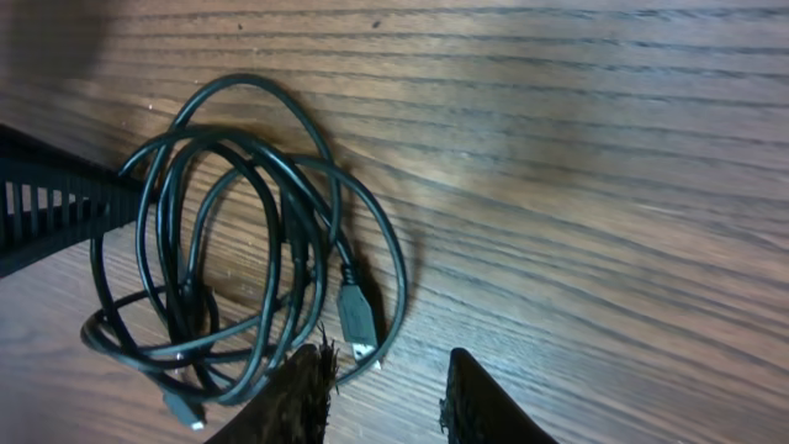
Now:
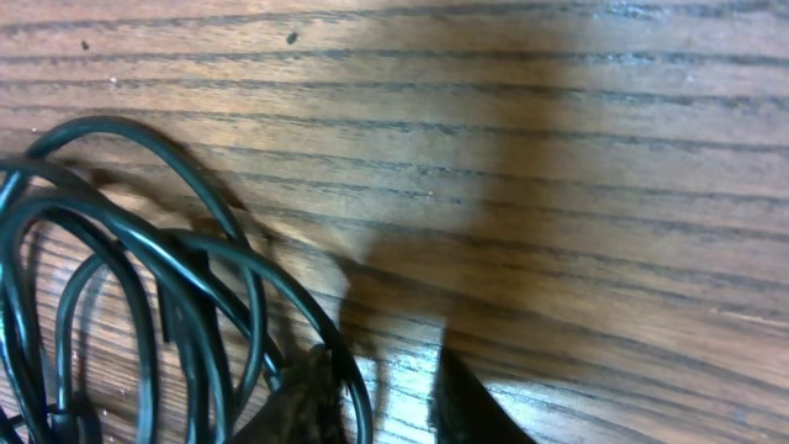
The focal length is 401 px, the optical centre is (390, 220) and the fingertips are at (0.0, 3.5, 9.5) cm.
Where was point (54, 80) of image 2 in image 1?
[216, 49]
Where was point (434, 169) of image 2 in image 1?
[460, 109]
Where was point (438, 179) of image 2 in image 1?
[461, 116]
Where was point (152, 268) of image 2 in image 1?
[275, 177]
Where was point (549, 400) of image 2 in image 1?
[527, 269]
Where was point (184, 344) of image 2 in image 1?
[294, 234]
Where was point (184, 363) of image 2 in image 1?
[293, 249]
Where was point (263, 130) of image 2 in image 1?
[351, 83]
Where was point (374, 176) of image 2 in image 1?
[420, 114]
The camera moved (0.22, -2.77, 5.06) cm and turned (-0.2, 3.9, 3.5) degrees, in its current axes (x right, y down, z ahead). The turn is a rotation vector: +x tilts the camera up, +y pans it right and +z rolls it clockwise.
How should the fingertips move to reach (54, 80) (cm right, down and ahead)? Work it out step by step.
Match in image 1: (216, 49)
Lens distortion: small
Corrected for the turn = (216, 49) rotated by (0.2, -3.9, -3.5) degrees = (172, 54)
Parallax in x = 172 - 54 = 118 px
Pixels from centre = 172 - 390 = -218 px
Depth = (focal length * move right - pixels from centre * move ahead) / parallax = (401 * 0.22 - (-218) * 5.06) / 118 = (88.22 - (-1103.08)) / 118 = 1191.3 / 118 = 10.1 cm
Right of the camera ~ -8.6 cm
Down from the camera ~ -3.6 cm
From the fingertips = (right, down, depth) - fingertips = (-8.6, -3.6, 10.1) - (0.0, 3.5, 9.5) = (-8.6, -7.1, 0.6) cm
Would closing now pinch that exact spot? no
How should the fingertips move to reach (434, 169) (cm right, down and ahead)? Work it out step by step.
Match in image 1: (460, 109)
Lens distortion: small
Corrected for the turn = (460, 109) rotated by (0.2, -3.9, -3.5) degrees = (425, 105)
Parallax in y = 105 - 169 = -64 px
Pixels from centre = 105 - 220 = -115 px
Depth = (focal length * move down - pixels from centre * move ahead) / parallax = (401 * (-2.77) - (-115) * 5.06) / (-64) = (-1110.77 - (-581.9)) / (-64) = -528.87 / (-64) = 8.3 cm
Right of the camera = (x - centre x) * depth / focal length = (434 - 390) * 8.3 / 401 = 0.9 cm
Down from the camera = (y - centre y) * depth / focal length = (169 - 220) * 8.3 / 401 = -1.1 cm
From the fingertips = (right, down, depth) - fingertips = (0.9, -1.1, 8.3) - (0.0, 3.5, 9.5) = (0.9, -4.6, -1.2) cm
Would closing now pinch that exact spot? no
